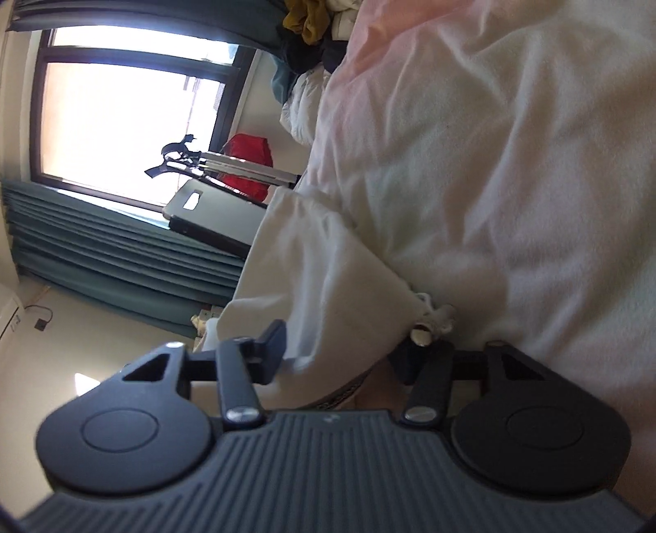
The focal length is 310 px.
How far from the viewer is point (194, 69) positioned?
3.947 ft

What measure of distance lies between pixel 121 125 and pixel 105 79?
31.2cm

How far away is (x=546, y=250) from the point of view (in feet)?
0.269

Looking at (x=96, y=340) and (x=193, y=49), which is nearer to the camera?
(x=193, y=49)

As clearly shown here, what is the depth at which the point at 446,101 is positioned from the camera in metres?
0.139

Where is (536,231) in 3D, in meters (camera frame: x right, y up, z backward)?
(0.069, 0.009, -0.087)

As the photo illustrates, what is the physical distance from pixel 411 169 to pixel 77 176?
7.058 feet

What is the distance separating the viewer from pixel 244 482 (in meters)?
0.039

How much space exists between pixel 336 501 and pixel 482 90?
0.158m

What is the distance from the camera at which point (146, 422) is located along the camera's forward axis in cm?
4.7

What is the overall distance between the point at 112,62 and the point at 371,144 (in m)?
1.772

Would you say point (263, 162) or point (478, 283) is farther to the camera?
point (263, 162)

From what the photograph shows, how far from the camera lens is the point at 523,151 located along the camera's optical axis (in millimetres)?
93

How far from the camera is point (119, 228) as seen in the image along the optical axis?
1.436 metres

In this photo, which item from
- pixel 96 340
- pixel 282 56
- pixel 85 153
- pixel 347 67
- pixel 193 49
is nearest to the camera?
pixel 347 67

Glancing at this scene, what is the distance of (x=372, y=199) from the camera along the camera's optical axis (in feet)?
0.661

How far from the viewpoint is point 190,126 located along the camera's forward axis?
1405 millimetres

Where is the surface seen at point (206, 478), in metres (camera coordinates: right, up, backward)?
(-0.022, -0.038, -0.038)

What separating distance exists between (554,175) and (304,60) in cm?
99.6

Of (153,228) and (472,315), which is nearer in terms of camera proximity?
(472,315)

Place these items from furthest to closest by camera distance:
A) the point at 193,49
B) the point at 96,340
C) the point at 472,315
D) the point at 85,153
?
1. the point at 96,340
2. the point at 85,153
3. the point at 193,49
4. the point at 472,315

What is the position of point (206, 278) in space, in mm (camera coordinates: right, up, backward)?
(-760, -130, -1714)

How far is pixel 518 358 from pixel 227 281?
5.908 feet
